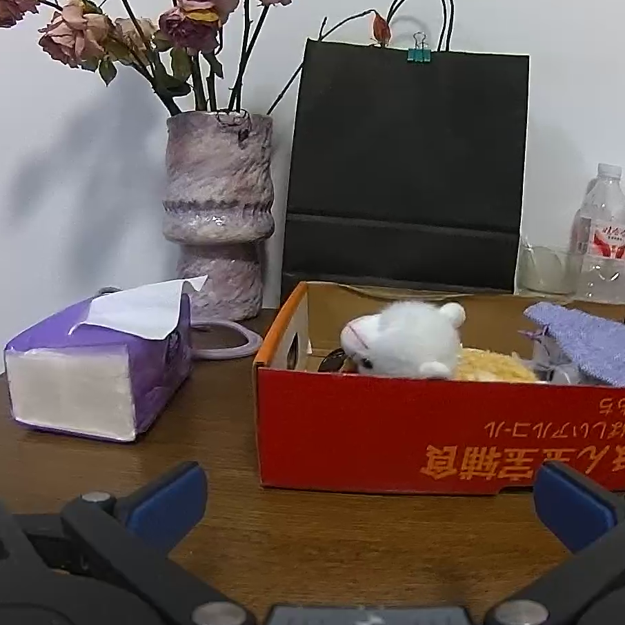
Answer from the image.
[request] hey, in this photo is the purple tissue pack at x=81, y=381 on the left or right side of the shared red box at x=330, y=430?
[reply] Left.
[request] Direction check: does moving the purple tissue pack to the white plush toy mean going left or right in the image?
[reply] Right.
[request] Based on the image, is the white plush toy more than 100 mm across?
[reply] No.
